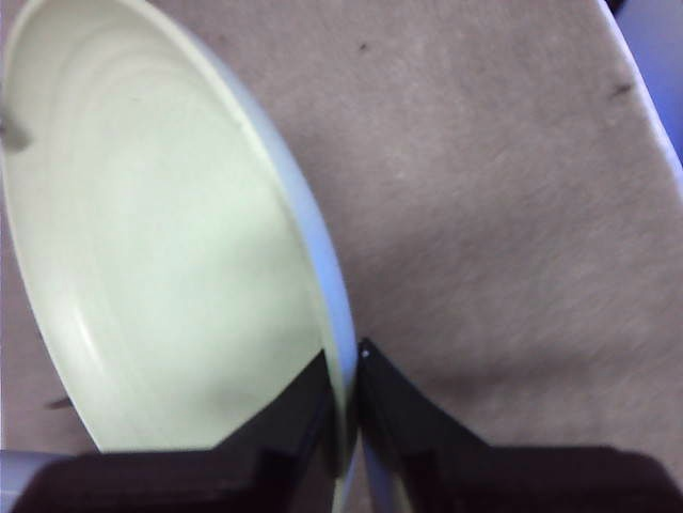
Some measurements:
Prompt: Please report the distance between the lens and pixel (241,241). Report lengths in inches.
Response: 5.7 inches.

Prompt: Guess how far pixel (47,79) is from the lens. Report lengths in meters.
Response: 0.160 meters.

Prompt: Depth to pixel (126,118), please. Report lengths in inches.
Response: 6.2 inches.

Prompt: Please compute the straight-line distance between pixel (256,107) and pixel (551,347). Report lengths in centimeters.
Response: 20.5 centimeters.

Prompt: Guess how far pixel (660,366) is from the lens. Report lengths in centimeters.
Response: 22.2 centimeters.

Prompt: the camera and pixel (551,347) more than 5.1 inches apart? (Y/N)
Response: Y.

